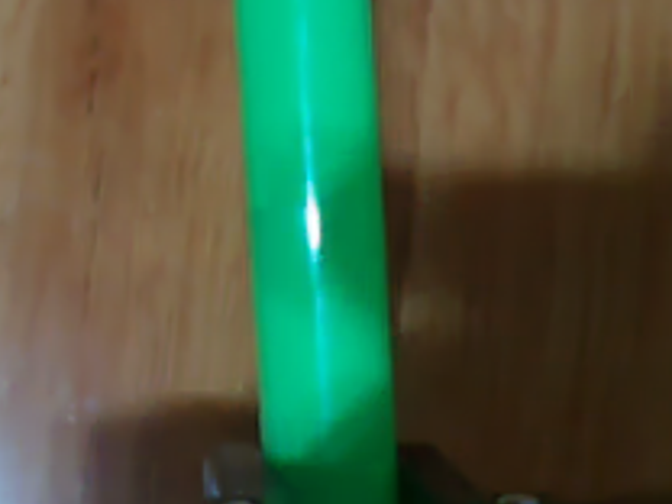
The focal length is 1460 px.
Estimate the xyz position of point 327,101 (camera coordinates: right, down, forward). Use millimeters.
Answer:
(-1, -18, 176)

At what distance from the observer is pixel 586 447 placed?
316 millimetres

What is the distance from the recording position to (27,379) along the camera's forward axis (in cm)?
29.8

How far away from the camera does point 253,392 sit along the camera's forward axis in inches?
11.90

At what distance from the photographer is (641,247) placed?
32.3cm

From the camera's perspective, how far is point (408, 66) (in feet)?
1.048

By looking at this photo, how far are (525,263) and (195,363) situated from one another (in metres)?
0.072

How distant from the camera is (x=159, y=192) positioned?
307 mm

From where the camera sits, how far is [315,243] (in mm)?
176

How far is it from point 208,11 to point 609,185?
0.092 metres

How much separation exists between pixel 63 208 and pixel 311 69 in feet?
0.459

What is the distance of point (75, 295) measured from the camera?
0.302 m

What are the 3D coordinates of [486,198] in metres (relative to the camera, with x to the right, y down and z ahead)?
(0.031, -0.011, 0.319)

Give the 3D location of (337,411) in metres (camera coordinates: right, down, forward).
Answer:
(0.000, 0.019, 0.177)

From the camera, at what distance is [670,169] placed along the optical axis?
0.326m

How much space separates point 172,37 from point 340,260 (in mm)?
148
